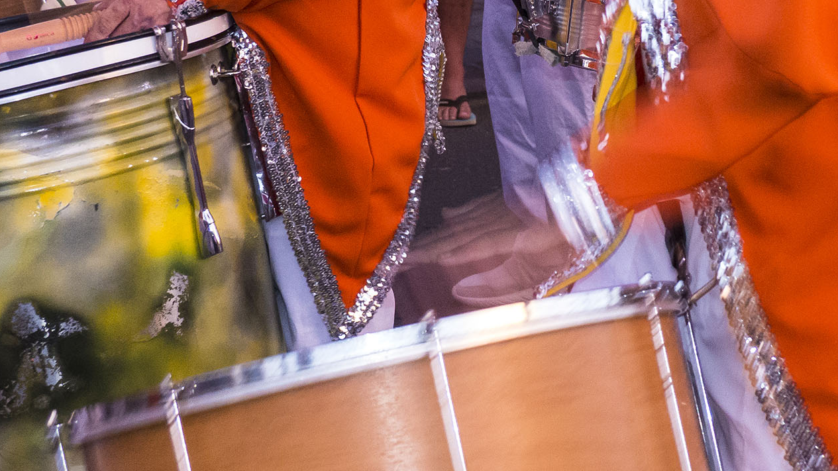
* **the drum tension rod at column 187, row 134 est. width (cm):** 2
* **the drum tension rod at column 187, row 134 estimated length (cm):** 30
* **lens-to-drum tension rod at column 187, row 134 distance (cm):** 207
